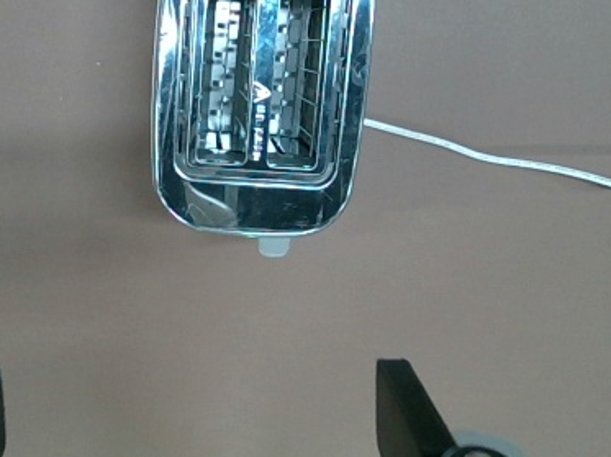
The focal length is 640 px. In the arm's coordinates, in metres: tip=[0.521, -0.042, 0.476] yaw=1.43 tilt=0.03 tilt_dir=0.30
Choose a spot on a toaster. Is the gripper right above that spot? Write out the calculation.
Toaster: at (266, 108)
Spot straight below the gripper: (207, 163)
Gap right in the image ≈ 0.044 m
Gap up in the image ≈ 0.041 m
Image right, in the arm's axes = (cos(yaw), sin(yaw)) = (cos(1.43), sin(1.43)) = (0.140, 0.990)
Image up, in the arm's axes = (-sin(yaw), cos(yaw)) = (-0.990, 0.140)
Move = gap right * image right + gap up * image up = 0.044 * (0.140, 0.990) + 0.041 * (-0.990, 0.140) = (-0.034, 0.049) m
Target = tip + move = (0.521, -0.042) + (-0.034, 0.049) = (0.487, 0.007) m
Distance to move = sqrt((-0.034)^2 + 0.049^2) = 0.060 m
Lined up (within 0.02 m)? 0.060 >= 0.02, so no
